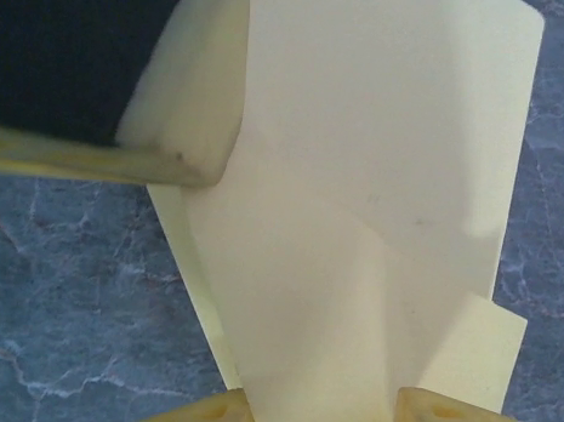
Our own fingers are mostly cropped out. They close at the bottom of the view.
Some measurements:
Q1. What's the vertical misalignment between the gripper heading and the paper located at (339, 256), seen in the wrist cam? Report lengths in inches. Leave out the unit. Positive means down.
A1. -0.6

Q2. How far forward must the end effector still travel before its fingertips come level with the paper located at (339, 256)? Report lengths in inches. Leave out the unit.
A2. 1.4

